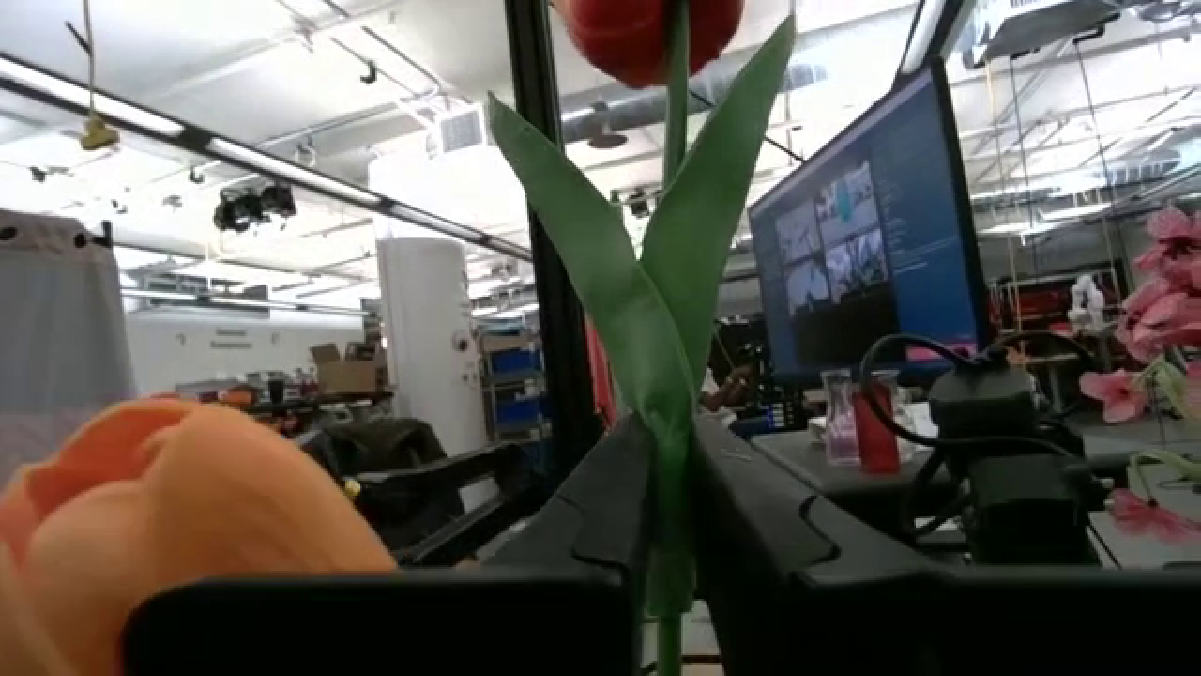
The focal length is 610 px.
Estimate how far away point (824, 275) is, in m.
1.079
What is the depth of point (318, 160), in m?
3.821
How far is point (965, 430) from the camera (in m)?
0.373
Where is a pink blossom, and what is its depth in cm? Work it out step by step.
Position in the image: (1111, 387)
Edge pixels: (1112, 374), (1115, 421)
Size in the image = sqrt((1115 - 1112)^2 + (421 - 374)^2) = 47 px
Actual size: about 2.3 cm
Distance from the camera = focal length * actual size / size in the image = 610 * 2.3 / 47 = 29.9 cm
